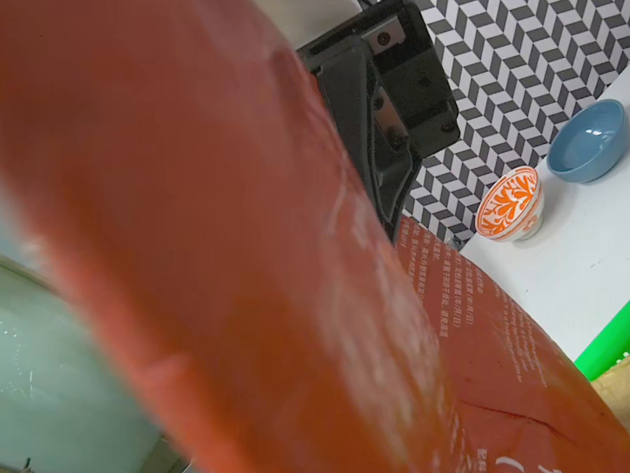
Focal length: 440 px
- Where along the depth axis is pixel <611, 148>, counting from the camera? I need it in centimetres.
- ~47.8 cm
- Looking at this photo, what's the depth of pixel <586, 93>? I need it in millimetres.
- ~655 mm
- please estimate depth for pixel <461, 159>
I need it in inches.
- ~28.3 in
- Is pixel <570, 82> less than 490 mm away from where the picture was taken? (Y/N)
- N
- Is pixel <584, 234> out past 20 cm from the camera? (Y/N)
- Y
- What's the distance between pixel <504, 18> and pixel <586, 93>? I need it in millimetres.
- ~183 mm
